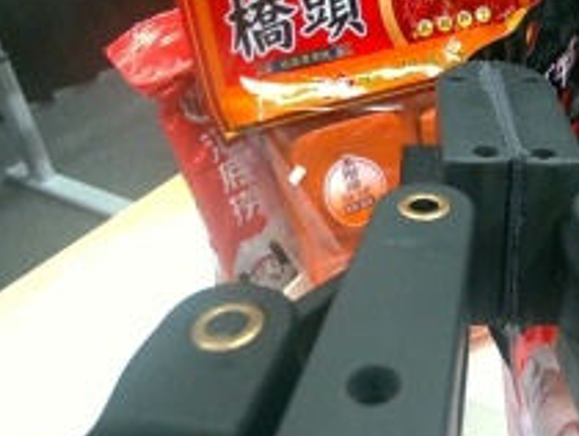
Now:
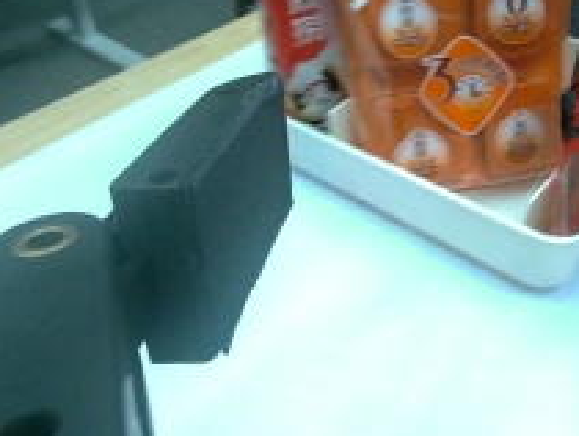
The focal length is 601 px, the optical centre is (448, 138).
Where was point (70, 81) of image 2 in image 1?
[30, 229]
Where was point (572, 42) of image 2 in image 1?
hidden
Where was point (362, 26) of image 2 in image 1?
[304, 197]
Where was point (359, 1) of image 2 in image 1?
[297, 173]
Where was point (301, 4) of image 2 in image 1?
[236, 180]
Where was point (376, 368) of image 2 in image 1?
out of view
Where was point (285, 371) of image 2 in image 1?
out of view
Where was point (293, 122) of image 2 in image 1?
hidden
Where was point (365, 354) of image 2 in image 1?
out of view
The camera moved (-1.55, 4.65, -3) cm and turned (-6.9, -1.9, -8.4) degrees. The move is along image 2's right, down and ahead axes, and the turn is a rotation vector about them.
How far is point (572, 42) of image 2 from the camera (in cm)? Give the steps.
In image 1: hidden, so can't triangulate
Estimated depth ≈ 39.7 cm
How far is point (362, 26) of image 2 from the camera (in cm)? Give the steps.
In image 1: (304, 197)
Lens distortion: small
Corrected for the turn = (304, 197) rotated by (6.9, 1.9, 8.4) degrees = (323, 105)
Parallax in y = 105 - 26 = 79 px
Pixels from centre = 105 - 138 = -33 px
Depth = (focal length · move down - pixels from centre · move ahead) / parallax = (601 · 4.65 - (-33) · (-3)) / 79 = (2794.65 - 99) / 79 = 2695.65 / 79 = 34.1 cm
